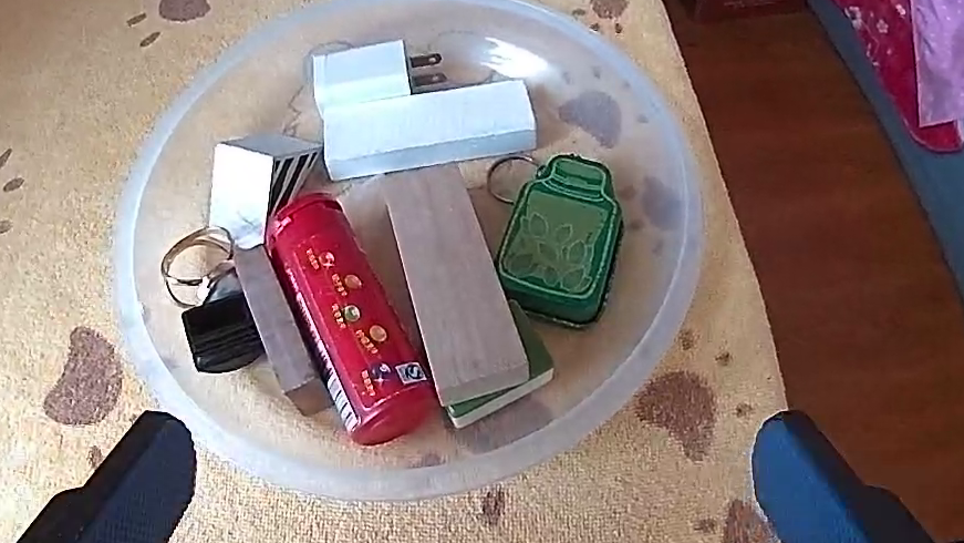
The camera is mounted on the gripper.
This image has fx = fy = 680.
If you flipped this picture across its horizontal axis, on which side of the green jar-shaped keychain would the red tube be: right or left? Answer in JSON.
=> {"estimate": "left"}
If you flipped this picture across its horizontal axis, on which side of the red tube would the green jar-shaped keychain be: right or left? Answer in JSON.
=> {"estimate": "right"}
